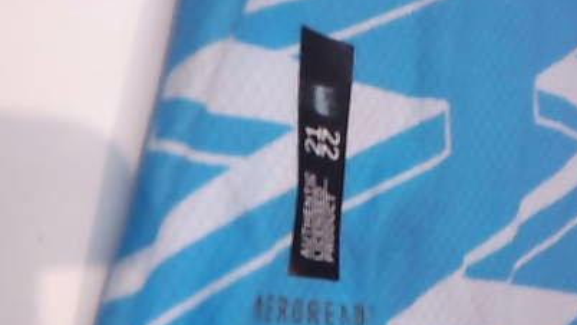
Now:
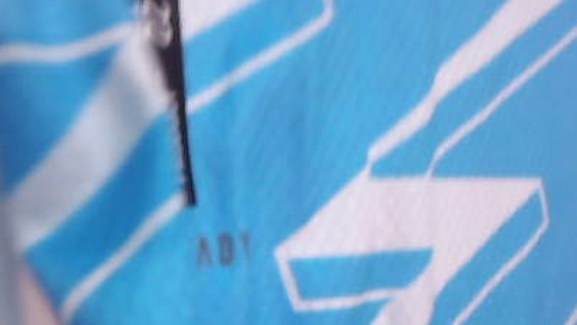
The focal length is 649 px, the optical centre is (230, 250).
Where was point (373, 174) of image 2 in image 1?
[467, 275]
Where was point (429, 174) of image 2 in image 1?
[509, 281]
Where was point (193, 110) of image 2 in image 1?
[345, 209]
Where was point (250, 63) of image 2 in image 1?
[390, 180]
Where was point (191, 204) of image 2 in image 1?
[335, 279]
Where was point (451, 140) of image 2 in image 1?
[528, 255]
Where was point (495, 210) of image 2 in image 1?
[558, 317]
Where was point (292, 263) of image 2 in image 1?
out of view
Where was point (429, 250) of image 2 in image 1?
out of view
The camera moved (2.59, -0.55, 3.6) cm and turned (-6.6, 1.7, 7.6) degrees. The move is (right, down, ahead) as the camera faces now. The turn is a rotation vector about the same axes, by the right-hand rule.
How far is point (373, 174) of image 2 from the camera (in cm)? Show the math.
Match in image 1: (467, 275)
Lens distortion: small
Corrected for the turn = (467, 275) rotated by (6.6, -1.7, -7.6) degrees = (443, 170)
Shift in x = 443 - 373 = 70 px
Pixels from centre = 443 - 230 = 213 px
Depth = (focal length × move right - pixels from centre × move ahead) / shift = (649 × 2.59 - 213 × 3.6) / 70 = (1680.91 - 766.8) / 70 = 914.11 / 70 = 13.1 cm
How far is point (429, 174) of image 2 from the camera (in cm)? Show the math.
Match in image 1: (509, 281)
Lens distortion: small
Corrected for the turn = (509, 281) rotated by (6.6, -1.7, -7.6) degrees = (484, 171)
Shift in x = 484 - 429 = 55 px
Pixels from centre = 484 - 230 = 254 px
Depth = (focal length × move right - pixels from centre × move ahead) / shift = (649 × 2.59 - 254 × 3.6) / 55 = (1680.91 - 914.4) / 55 = 766.51 / 55 = 13.9 cm
